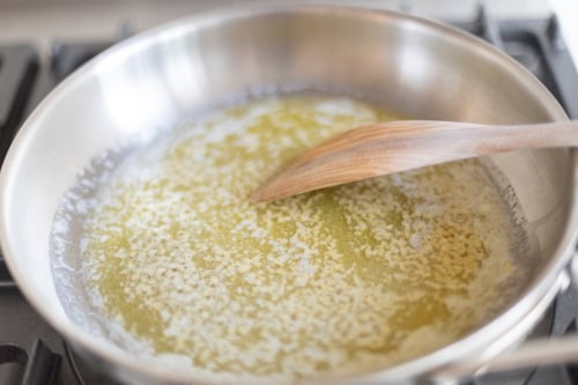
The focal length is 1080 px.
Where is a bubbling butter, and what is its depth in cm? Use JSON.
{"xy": [294, 250], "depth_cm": 46.5}
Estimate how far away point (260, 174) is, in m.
0.510
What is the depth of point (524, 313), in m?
0.382
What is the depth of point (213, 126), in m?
0.538
